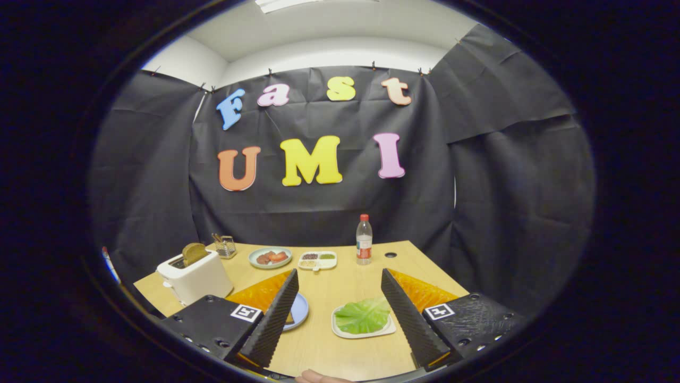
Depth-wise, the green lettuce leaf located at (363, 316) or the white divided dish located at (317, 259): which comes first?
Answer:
green lettuce leaf
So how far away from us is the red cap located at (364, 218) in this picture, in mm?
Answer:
626
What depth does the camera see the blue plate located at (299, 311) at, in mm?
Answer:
333
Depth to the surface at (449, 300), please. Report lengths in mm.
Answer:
71
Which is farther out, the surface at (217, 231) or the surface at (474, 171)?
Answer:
surface at (217, 231)
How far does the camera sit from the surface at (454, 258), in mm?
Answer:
865
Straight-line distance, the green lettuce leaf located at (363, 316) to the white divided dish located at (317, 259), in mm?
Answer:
430
